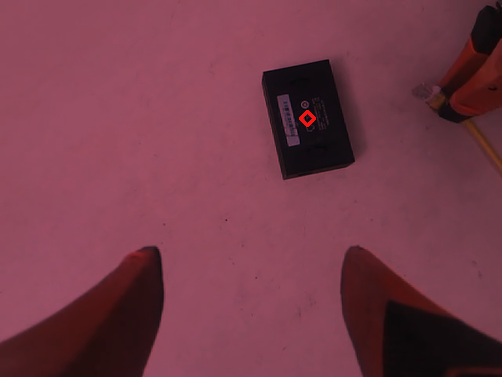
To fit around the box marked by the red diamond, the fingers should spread 2.1 in.
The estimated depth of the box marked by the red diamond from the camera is 11.4 in.
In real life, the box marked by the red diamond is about 3.3 in long.
